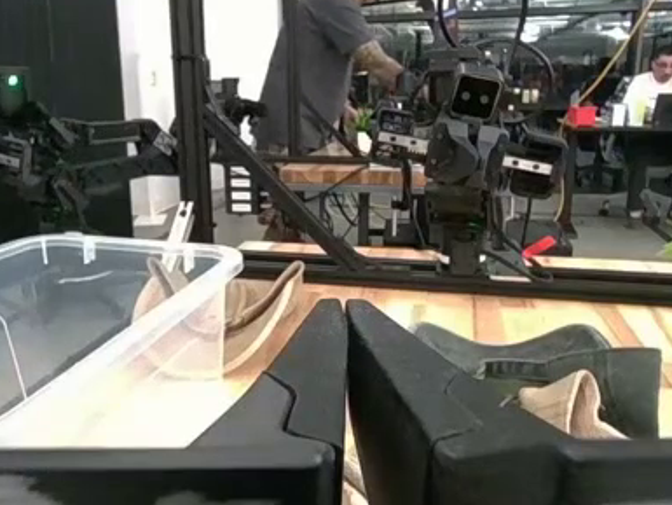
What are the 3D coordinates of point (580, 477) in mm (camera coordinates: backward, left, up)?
(-38, -16, -14)

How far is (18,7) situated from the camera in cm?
267.7

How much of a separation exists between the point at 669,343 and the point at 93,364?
1.841 ft

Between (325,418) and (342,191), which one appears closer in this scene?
(325,418)

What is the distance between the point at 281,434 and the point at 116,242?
0.392 m

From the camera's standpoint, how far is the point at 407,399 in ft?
0.235

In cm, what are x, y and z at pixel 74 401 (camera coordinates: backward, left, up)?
(-26.0, 12.2, -6.9)

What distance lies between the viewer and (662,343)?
1.959ft

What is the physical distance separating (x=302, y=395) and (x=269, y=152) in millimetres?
1970

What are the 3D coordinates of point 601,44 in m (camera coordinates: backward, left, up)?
(-4.455, -2.042, 1.605)

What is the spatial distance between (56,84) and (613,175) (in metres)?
3.994

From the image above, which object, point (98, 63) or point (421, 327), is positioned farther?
point (98, 63)

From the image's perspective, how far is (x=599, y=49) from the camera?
4463mm

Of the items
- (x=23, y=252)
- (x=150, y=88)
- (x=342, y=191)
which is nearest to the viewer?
(x=23, y=252)

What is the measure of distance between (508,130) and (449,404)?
55.8 cm

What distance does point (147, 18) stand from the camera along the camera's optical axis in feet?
12.320

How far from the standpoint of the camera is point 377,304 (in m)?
0.705

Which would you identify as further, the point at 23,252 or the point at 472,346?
the point at 472,346

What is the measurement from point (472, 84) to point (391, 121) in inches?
3.45

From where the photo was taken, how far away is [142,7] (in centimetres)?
370.8

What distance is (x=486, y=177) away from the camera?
1.763 ft

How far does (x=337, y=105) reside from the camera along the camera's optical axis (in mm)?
2039

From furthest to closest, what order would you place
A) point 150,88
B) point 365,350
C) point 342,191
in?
point 150,88, point 342,191, point 365,350
